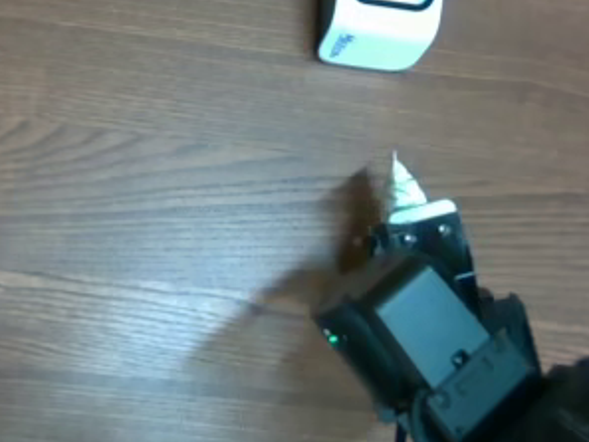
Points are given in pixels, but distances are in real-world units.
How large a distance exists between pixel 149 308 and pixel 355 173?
0.210 metres

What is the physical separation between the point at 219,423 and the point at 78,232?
182 millimetres

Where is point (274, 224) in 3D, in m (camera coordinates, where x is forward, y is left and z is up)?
(0.534, 0.018, -0.003)

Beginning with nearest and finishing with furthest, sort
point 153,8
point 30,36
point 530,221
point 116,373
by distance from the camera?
point 116,373 < point 30,36 < point 153,8 < point 530,221

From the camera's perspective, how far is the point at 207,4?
56.1 cm

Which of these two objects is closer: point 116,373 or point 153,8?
point 116,373

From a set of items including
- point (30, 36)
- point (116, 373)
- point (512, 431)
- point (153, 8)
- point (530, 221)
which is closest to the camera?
point (512, 431)

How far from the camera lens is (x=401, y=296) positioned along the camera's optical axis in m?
0.295

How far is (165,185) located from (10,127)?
133 millimetres

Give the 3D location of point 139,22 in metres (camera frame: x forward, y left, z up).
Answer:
(0.539, 0.133, 0.171)

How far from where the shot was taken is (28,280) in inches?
18.30

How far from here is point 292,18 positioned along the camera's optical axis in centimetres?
58.2

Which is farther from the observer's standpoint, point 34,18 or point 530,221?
point 530,221

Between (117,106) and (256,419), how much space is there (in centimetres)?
27.3

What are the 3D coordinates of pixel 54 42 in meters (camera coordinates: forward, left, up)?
(0.512, 0.200, 0.150)

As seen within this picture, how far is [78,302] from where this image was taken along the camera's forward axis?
473 mm

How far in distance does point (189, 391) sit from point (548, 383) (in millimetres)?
267

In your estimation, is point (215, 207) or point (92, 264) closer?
point (92, 264)

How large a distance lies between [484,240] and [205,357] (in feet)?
0.863

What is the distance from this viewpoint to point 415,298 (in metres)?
0.298

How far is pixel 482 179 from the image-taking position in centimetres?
60.1

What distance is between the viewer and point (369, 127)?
0.580 meters

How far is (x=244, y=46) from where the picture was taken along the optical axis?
562mm
